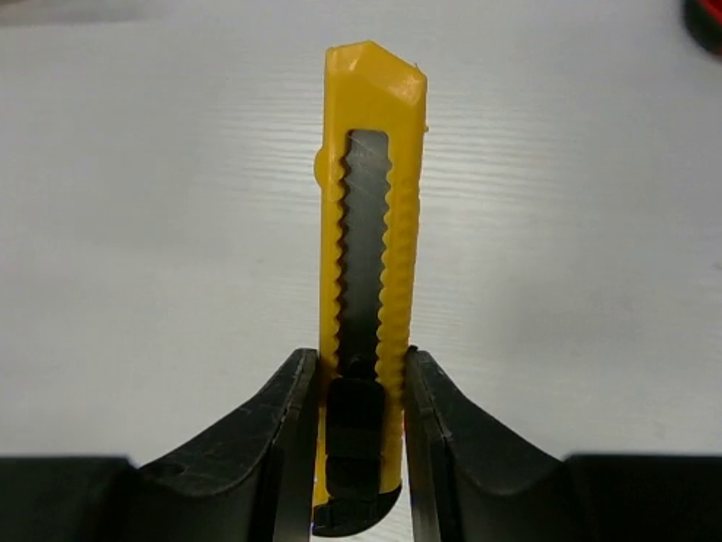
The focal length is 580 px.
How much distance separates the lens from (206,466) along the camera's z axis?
73mm

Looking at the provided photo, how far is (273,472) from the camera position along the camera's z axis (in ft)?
0.25

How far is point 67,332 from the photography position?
1.073ft

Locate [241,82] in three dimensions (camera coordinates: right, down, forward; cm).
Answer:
(-6.2, -9.8, 30.0)

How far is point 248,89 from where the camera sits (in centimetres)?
29.8

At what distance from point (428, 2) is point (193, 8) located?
133 mm

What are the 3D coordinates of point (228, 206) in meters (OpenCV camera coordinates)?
(-0.068, -0.033, 0.296)

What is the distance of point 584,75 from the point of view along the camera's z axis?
0.790 feet

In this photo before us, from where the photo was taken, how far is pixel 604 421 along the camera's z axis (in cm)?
22.7

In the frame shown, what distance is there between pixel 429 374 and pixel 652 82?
18.0 centimetres

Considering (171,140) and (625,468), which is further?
(171,140)

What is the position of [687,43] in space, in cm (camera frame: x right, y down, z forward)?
(13.0, -9.0, 22.8)

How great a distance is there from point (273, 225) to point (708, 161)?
0.625ft

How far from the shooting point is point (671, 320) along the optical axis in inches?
8.73

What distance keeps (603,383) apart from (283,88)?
7.97 inches

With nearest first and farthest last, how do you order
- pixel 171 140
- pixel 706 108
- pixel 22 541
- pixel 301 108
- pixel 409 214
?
pixel 22 541, pixel 409 214, pixel 706 108, pixel 301 108, pixel 171 140

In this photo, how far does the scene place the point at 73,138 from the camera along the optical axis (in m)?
0.34

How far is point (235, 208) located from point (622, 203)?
181 mm

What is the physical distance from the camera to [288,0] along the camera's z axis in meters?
0.29

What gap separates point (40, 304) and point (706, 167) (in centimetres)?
34.8

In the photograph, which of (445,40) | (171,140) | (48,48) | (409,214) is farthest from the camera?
(48,48)

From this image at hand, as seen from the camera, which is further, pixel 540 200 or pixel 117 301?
pixel 117 301

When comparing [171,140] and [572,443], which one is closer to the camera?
[572,443]
